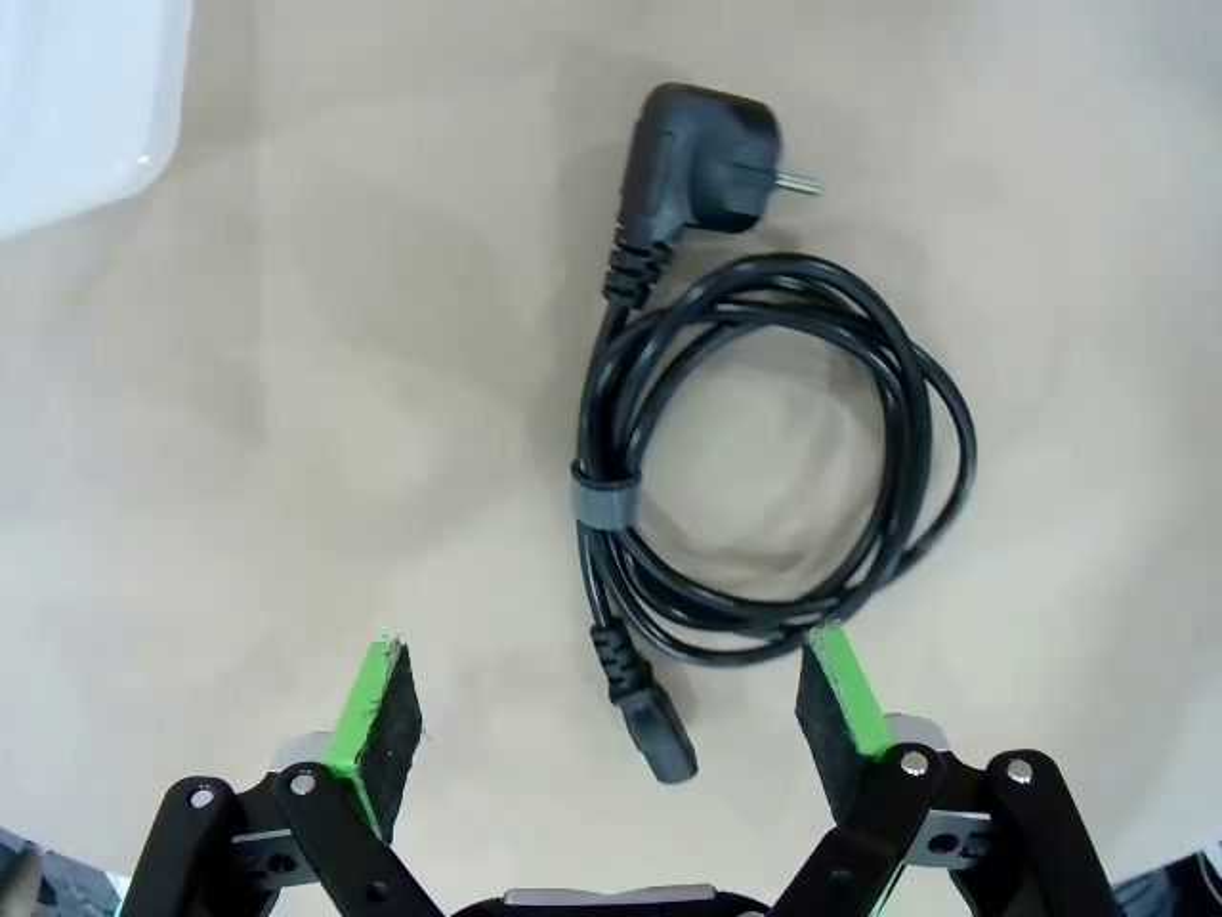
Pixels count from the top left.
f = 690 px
Of the two, the small connector located at <659, 734> and the angled plug located at <705, 157>, the one nearest the camera is the angled plug.
For the small connector located at <659, 734>, the width is 0.7 in.
